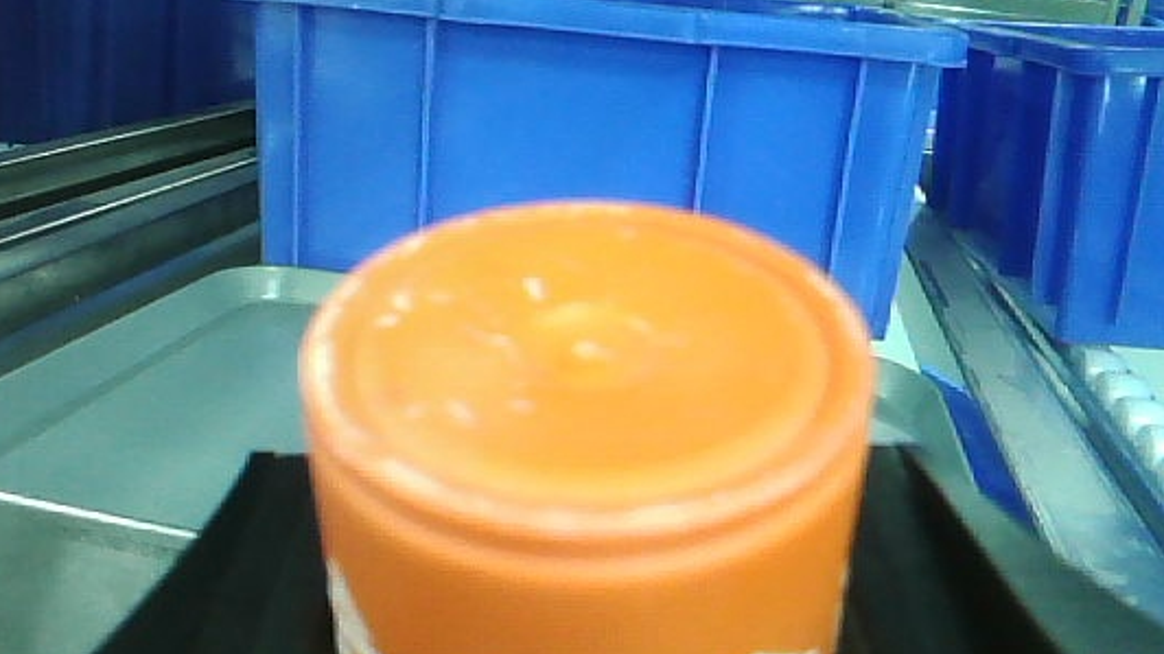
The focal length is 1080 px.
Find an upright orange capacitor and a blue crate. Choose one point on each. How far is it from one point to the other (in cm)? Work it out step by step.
Upright orange capacitor: pixel (589, 392), depth ≈ 8.0 cm
Blue crate: pixel (594, 108), depth ≈ 52.2 cm
Gap across the image ≈ 7.0 cm
Depth gap = 52.2 - 8.0 = 44.2 cm
Total distance = √(gap across the image² + depth gap²) = √(7.0² + 44.2²) = 44.8 cm
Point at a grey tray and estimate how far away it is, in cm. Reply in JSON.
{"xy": [112, 392], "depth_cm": 43.9}
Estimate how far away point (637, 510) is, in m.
0.070
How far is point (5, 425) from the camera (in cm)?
39.1
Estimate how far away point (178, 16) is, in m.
0.960
